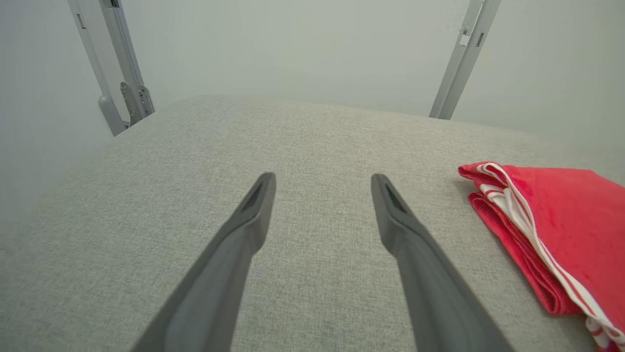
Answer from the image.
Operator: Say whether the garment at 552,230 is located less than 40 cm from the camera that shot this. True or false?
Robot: true
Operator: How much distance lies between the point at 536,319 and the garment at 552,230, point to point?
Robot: around 7.6 cm
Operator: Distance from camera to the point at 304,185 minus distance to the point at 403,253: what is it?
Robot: around 18.1 cm
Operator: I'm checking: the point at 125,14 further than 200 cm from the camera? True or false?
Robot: false
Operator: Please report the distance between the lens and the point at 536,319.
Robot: around 16.6 cm
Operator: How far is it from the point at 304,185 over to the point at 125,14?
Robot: around 84.8 cm
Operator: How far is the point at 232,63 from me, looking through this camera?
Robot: around 73.4 cm
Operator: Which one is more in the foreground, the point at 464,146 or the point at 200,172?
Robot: the point at 200,172
